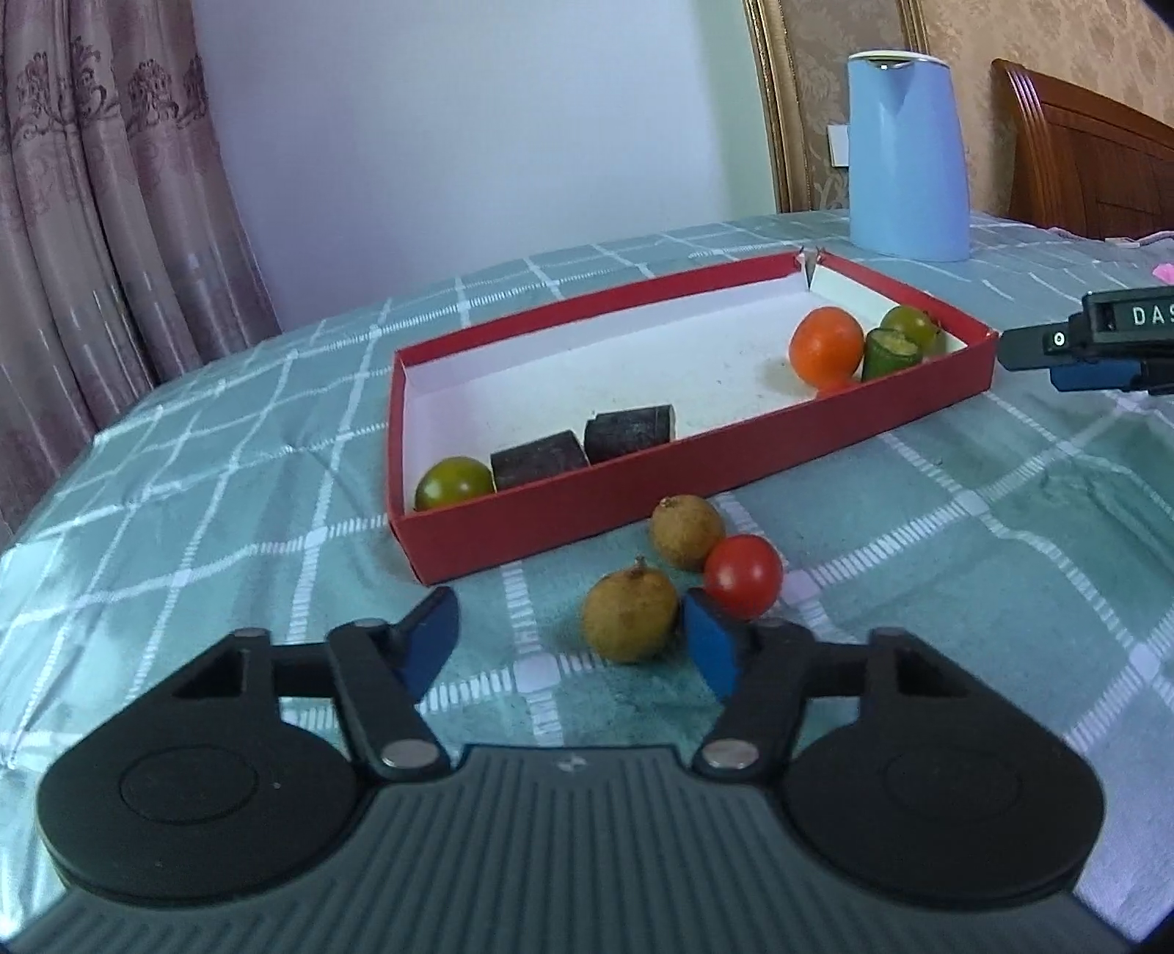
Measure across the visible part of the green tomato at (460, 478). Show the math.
Real size ≈ 2.9 cm
Opposite edges: (415, 491), (489, 471)
Size in the image = √((489 - 415)² + (491 - 471)²) = 77 px
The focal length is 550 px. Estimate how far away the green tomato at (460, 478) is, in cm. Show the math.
Distance = focal length × real size / size in the image = 550 × 2.9 / 77 = 20.7 cm
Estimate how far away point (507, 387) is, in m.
0.32
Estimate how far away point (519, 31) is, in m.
0.85
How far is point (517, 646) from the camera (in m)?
0.17
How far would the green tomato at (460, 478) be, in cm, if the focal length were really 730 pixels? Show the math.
Distance = focal length × real size / size in the image = 730 × 2.9 / 77 = 27.5 cm
